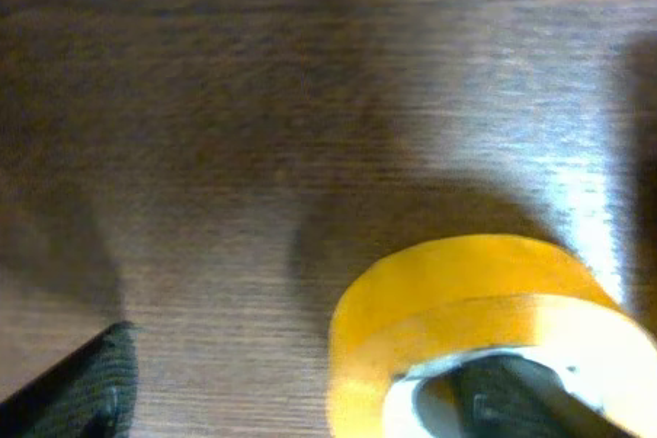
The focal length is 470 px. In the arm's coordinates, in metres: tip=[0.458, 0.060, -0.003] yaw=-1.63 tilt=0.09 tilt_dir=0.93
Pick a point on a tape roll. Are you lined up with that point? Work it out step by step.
Tape roll: pixel (483, 291)
Where the gripper would land: (298, 327)
Offset right in the image ≈ 0.030 m
Offset up in the image ≈ 0.024 m
Image right, in the arm's axes = (cos(yaw), sin(yaw)) = (cos(-1.63), sin(-1.63)) = (-0.059, -0.998)
Image up, in the arm's axes = (-sin(yaw), cos(yaw)) = (0.998, -0.059)
Move = offset right · image right + offset up · image up = 0.030 · (-0.059, -0.998) + 0.024 · (0.998, -0.059) = (0.022, -0.031) m
Target = tip + move = (0.458, 0.060) + (0.022, -0.031) = (0.480, 0.029) m
Length of the move = √(0.022² + (-0.031)²) = 0.038 m
Lined up (within 0.02 m)? 0.038 ≥ 0.02, so no
